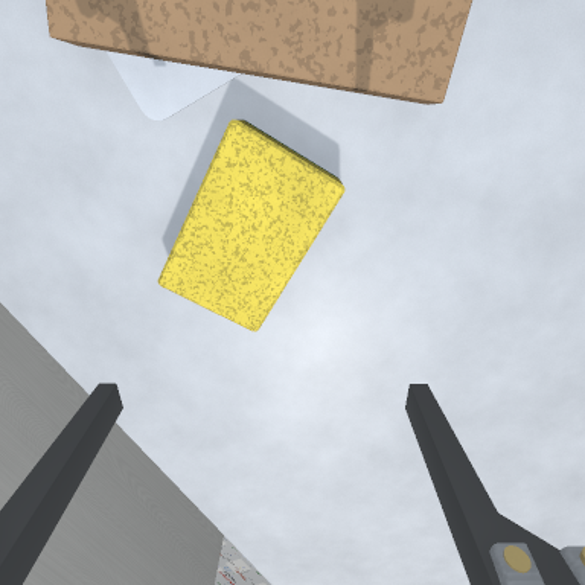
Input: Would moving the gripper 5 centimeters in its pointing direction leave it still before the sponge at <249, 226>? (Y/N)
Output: Y
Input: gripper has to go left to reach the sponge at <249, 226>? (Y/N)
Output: Y
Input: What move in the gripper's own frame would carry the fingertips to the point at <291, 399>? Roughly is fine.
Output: 1 centimeter right, 14 centimeters down and 15 centimeters forward
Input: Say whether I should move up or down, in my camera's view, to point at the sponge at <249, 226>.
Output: up
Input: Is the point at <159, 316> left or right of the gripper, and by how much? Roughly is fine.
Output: 9 centimeters left
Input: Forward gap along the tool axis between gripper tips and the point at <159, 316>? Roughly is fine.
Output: ~15 centimeters
